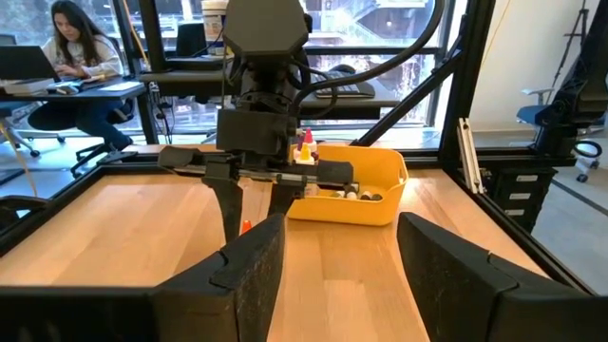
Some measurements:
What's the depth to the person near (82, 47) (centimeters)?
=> about 213.8 cm
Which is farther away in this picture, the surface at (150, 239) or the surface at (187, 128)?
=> the surface at (187, 128)
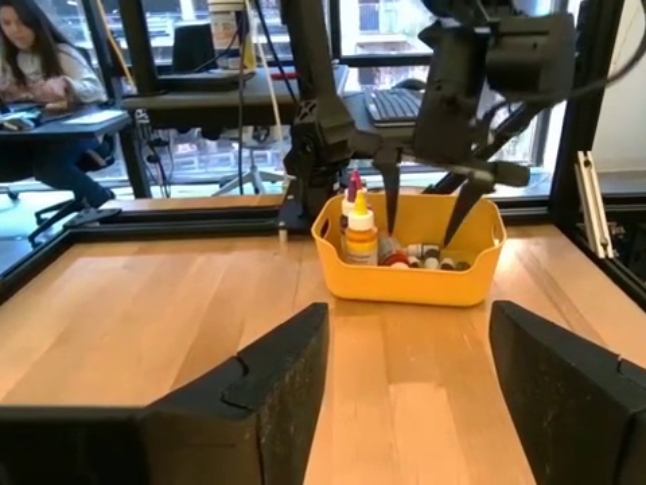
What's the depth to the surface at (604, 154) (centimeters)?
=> about 291.2 cm
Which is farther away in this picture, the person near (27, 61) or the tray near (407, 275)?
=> the person
